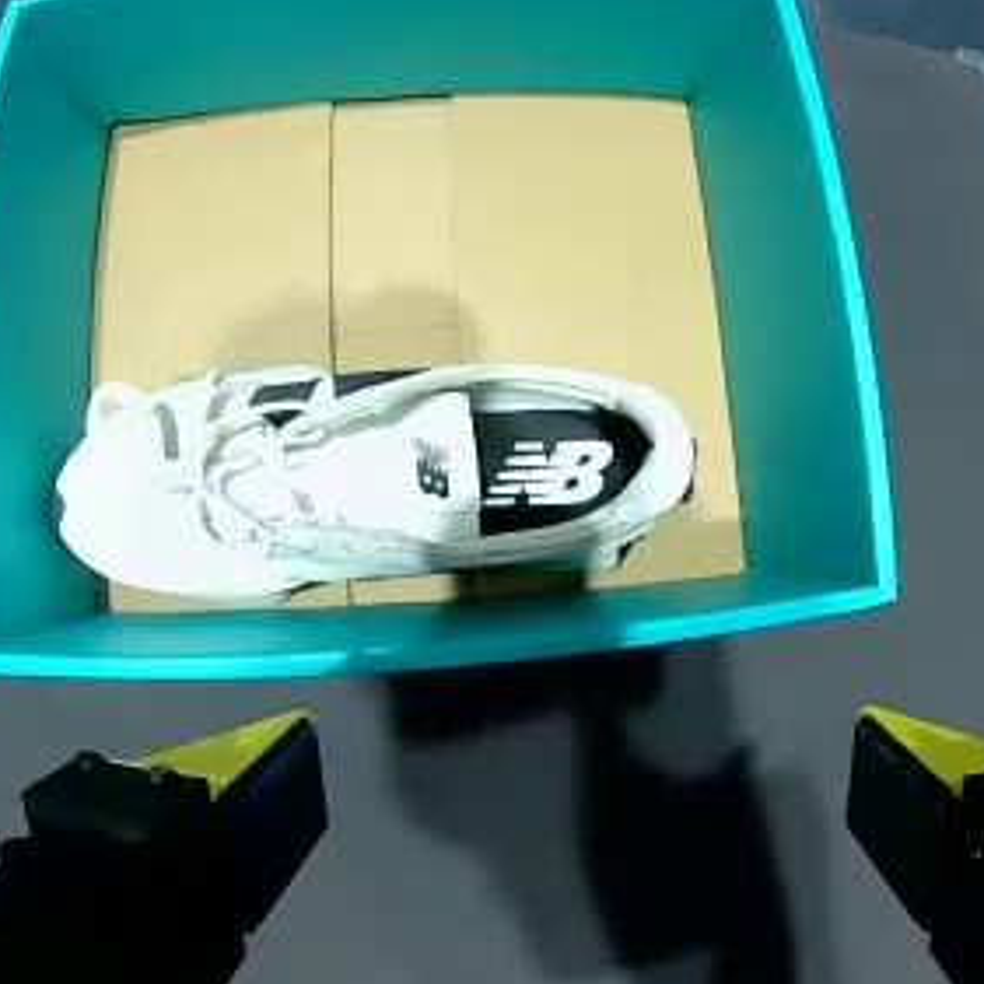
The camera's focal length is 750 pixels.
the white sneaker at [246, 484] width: 3 inches
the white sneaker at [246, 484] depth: 11 inches
